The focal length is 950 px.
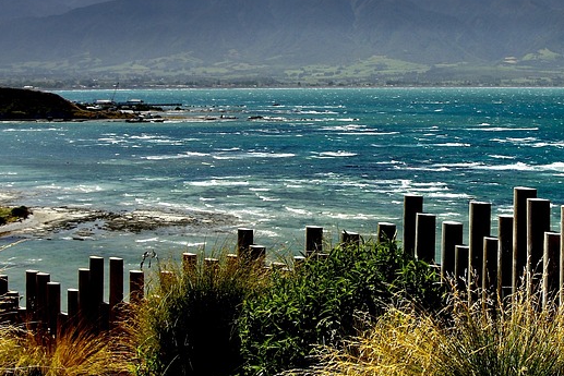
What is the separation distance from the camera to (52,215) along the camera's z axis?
1202 inches

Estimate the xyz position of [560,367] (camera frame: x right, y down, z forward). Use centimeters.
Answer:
(147, 96, 496)

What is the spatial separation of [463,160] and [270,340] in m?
49.6

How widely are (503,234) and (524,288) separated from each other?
676 mm

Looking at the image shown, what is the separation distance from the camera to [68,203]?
3415 cm

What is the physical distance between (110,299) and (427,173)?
123 feet

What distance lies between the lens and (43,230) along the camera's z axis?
27165 millimetres

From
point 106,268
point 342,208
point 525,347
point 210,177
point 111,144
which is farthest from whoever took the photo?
point 111,144

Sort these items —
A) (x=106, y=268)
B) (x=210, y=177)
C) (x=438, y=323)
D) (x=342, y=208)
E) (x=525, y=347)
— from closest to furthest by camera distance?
(x=525, y=347)
(x=438, y=323)
(x=106, y=268)
(x=342, y=208)
(x=210, y=177)

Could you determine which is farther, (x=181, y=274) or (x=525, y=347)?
(x=181, y=274)

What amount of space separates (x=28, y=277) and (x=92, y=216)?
20046 mm

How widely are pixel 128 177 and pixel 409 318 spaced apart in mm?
40270

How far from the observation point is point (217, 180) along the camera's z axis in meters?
43.3

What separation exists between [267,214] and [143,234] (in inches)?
218

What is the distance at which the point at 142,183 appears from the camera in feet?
138

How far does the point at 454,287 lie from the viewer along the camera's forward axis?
579 centimetres

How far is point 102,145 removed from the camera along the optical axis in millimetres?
68242

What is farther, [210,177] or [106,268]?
[210,177]

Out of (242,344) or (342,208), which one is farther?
(342,208)

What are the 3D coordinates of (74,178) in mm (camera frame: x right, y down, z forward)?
(-9137, -504, 44235)

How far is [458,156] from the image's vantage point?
59.1m

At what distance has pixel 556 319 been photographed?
518 centimetres

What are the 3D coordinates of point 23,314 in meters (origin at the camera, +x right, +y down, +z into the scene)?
(-2.72, 1.33, 10.79)
